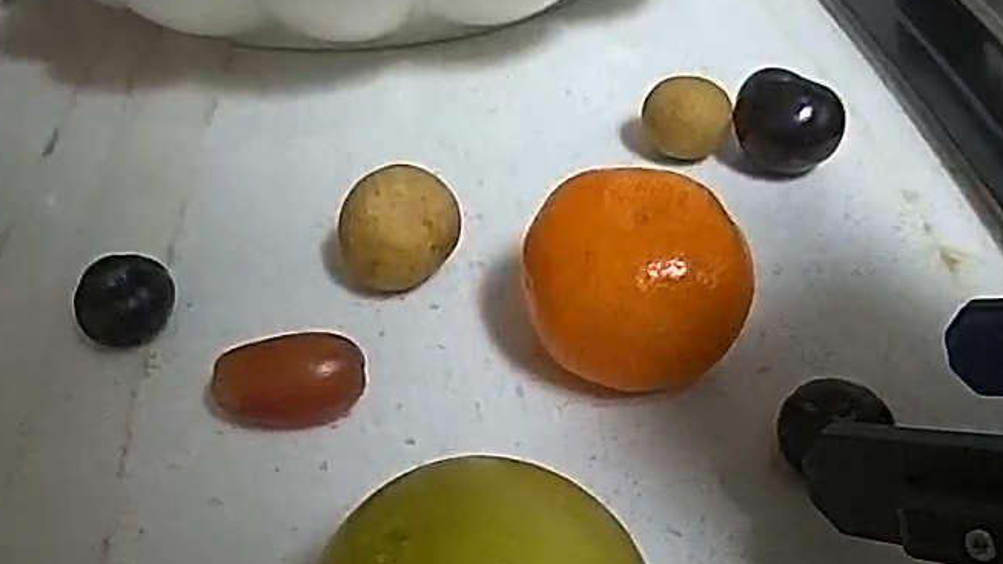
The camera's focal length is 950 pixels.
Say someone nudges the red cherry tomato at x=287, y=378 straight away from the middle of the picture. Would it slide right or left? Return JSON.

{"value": "left"}

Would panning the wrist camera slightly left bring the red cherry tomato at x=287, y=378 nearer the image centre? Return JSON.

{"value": "yes"}

